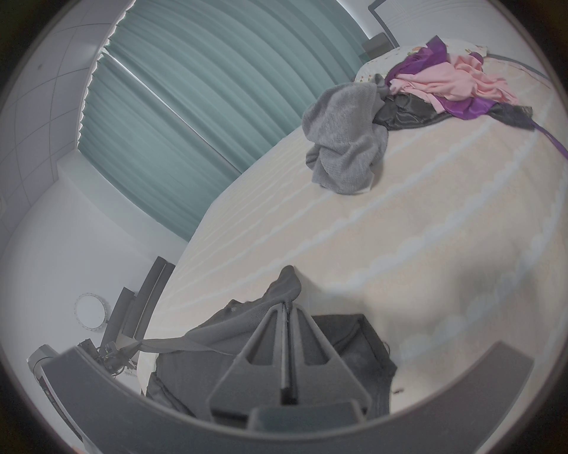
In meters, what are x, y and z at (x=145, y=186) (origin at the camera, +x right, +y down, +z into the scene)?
(-1.857, -0.546, 1.590)

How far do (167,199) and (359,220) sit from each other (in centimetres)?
230.1

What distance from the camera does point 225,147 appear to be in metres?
1.305

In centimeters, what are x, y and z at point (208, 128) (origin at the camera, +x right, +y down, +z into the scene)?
(-69.0, -90.7, 117.1)

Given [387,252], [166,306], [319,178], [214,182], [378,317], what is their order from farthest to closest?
[214,182]
[166,306]
[319,178]
[387,252]
[378,317]

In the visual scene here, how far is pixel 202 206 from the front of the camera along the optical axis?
5.900ft

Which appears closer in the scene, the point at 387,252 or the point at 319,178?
the point at 387,252

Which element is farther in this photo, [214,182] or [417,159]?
[214,182]

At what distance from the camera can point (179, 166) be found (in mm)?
1416

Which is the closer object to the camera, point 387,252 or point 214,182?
point 387,252

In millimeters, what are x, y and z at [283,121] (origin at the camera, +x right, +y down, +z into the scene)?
(1, -901, 1147)

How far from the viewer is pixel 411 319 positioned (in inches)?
3.34

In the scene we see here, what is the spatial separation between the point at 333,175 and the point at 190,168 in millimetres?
1733

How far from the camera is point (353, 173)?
0.177 meters

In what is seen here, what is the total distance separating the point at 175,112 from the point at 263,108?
85.6 centimetres

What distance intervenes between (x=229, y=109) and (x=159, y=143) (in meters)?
0.877

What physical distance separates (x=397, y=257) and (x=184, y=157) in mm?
1850

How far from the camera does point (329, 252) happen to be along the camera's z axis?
0.586 ft

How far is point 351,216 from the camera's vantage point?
18.8cm

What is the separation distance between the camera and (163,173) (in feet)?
4.806

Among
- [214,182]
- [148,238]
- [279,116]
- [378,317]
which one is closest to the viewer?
[378,317]

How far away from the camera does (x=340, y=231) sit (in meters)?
0.186

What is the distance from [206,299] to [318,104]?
45.3 centimetres
